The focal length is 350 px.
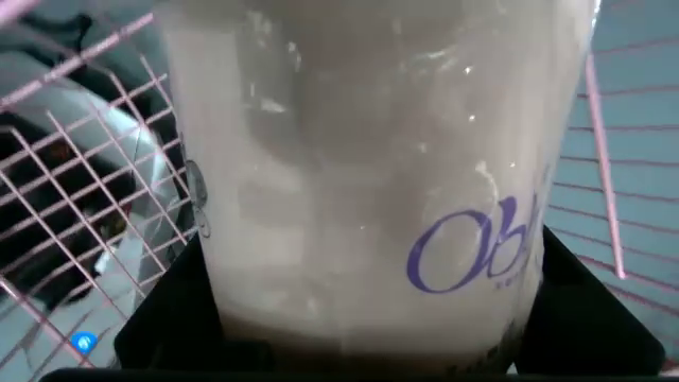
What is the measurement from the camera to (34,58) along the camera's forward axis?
0.551 m

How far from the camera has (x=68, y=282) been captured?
73.1 centimetres

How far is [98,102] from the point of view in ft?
1.858

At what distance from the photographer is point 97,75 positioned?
24.81 inches

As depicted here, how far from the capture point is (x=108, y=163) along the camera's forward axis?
1.998 ft
